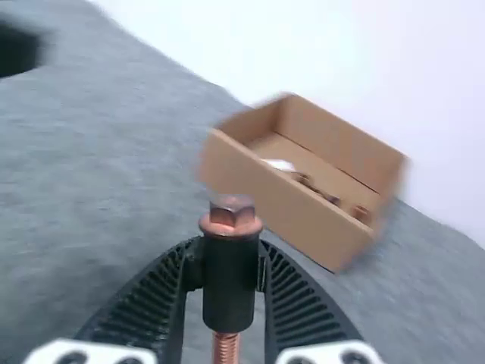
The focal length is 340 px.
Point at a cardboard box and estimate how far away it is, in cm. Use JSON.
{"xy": [351, 166], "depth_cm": 47.6}
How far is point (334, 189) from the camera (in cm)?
44.5
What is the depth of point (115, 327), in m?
0.081
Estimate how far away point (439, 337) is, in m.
0.323
